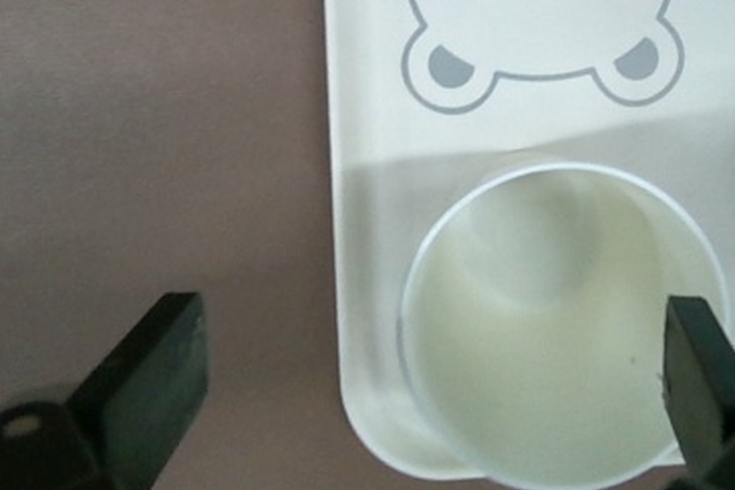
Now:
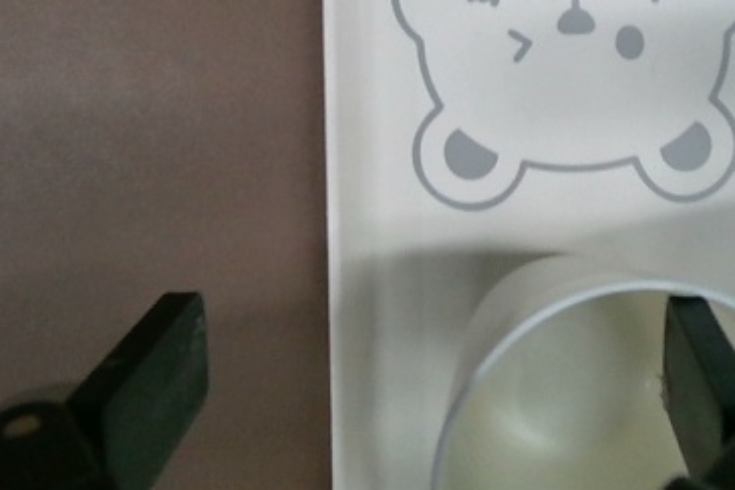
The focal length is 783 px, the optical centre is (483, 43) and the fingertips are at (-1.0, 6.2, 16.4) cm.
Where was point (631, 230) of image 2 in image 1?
[588, 130]
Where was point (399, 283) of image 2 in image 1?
[392, 178]
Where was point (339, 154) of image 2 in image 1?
[339, 66]
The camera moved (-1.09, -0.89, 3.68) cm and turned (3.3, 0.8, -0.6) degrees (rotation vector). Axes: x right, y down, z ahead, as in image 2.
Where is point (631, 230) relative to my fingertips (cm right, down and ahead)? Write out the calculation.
Same point in image 1: (588, 130)
Lens distortion: small
Without the rotation = (588, 130) rotated by (-3.3, -0.8, 0.6) degrees = (577, 177)
Disparity in x = 577 - 631 = -54 px
Pixels from centre = 577 - 483 = 94 px
Depth = (focal length * move right - pixels from centre * move ahead) / disparity = (783 * (-1.09) - 94 * 3.68) / (-54) = (-853.47 - 345.92) / (-54) = -1199.39 / (-54) = 22.2 cm
Right of the camera = (x - centre x) * depth / focal length = (631 - 483) * 22.2 / 783 = 4.2 cm
Down from the camera = (y - centre y) * depth / focal length = (230 - 43) * 22.2 / 783 = 5.3 cm
From the fingertips = (right, down, depth) - fingertips = (4.2, 5.3, 22.2) - (-1.0, 6.2, 16.4) = (5.2, -0.9, 5.8) cm
Between the fingers? no
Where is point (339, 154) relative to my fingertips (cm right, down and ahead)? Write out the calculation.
Same point in image 1: (339, 66)
Lens distortion: small
Without the rotation = (339, 66) rotated by (-3.3, -0.8, 0.6) degrees = (327, 110)
Disparity in y = 110 - 154 = -44 px
Pixels from centre = 110 - 43 = 67 px
Depth = (focal length * move down - pixels from centre * move ahead) / disparity = (783 * (-0.89) - 67 * 3.68) / (-44) = (-696.87 - 246.56) / (-44) = -943.43 / (-44) = 21.4 cm
Right of the camera = (x - centre x) * depth / focal length = (339 - 483) * 21.4 / 783 = -3.9 cm
Down from the camera = (y - centre y) * depth / focal length = (154 - 43) * 21.4 / 783 = 3.0 cm
From the fingertips = (right, down, depth) - fingertips = (-3.9, 3.0, 21.4) - (-1.0, 6.2, 16.4) = (-2.9, -3.2, 5.0) cm
Between the fingers? no
